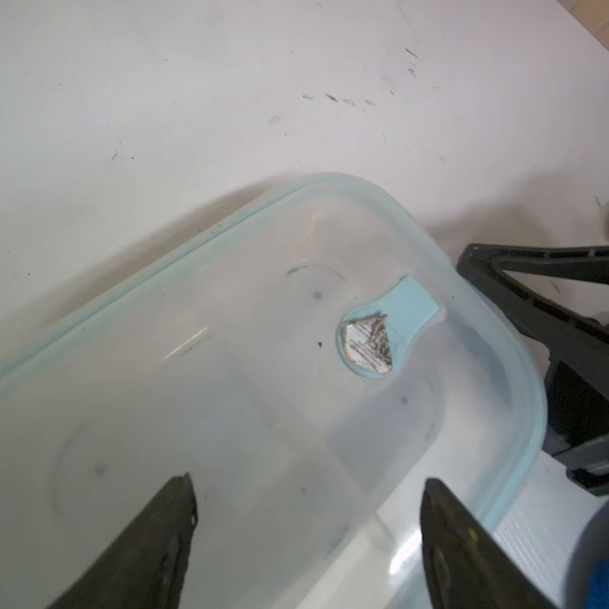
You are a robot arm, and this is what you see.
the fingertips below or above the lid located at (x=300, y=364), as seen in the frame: below
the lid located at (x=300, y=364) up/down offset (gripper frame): 2 centimeters down
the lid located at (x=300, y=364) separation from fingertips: 9 centimeters
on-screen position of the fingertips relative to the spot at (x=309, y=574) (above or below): above
